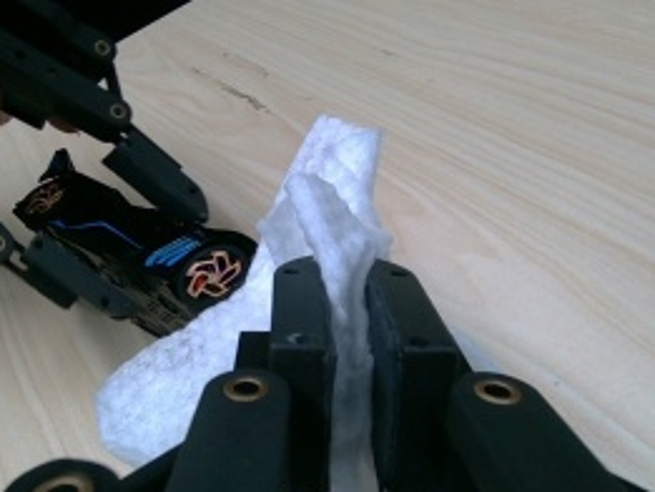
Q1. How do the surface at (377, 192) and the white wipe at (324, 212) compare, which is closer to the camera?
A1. the white wipe at (324, 212)

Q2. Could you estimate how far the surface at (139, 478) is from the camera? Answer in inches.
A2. about 2.4 in

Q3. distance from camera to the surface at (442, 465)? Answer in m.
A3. about 0.075 m

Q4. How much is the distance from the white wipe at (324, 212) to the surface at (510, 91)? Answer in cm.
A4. about 20.5 cm

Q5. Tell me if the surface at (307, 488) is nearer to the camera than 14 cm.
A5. yes

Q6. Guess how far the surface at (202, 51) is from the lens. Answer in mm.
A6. about 396 mm

